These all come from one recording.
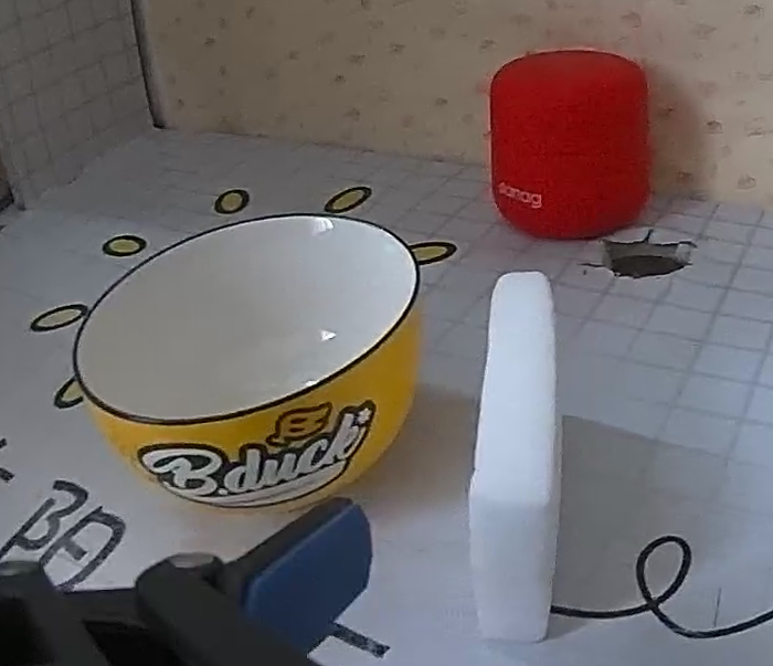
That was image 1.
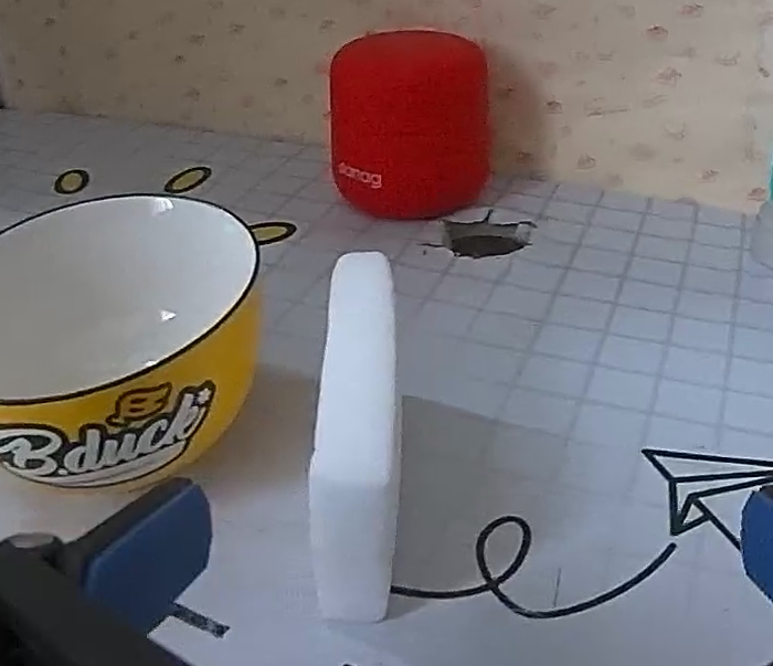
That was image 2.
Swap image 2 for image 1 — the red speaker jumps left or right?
right
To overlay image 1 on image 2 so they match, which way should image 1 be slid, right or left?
left
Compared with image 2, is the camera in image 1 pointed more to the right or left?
left
